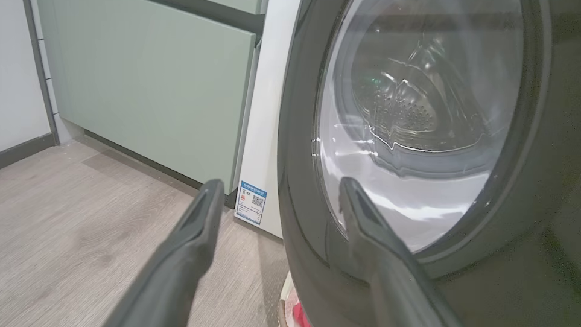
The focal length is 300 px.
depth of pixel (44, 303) approx. 0.535 metres
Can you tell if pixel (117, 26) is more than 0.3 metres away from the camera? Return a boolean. true
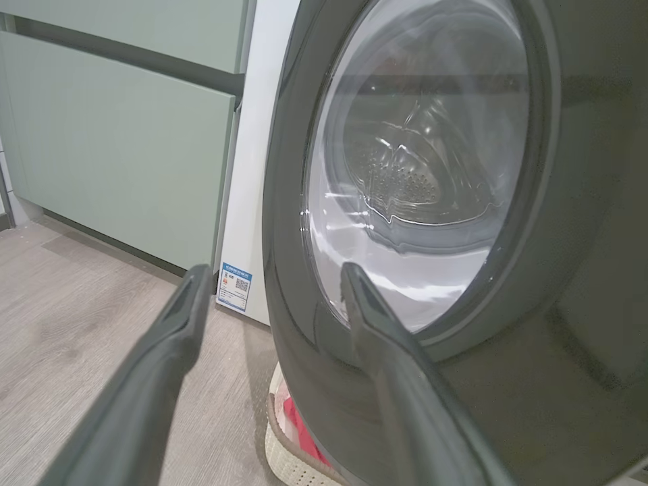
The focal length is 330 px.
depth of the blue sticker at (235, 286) approx. 0.690 metres
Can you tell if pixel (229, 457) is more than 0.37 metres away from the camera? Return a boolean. true
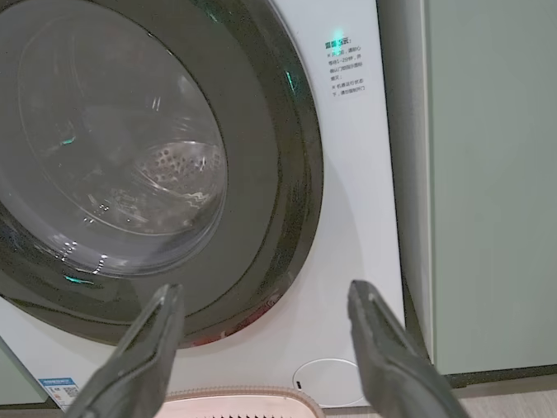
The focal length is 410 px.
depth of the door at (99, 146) approx. 0.449 metres
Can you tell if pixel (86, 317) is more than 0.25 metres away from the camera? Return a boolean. true
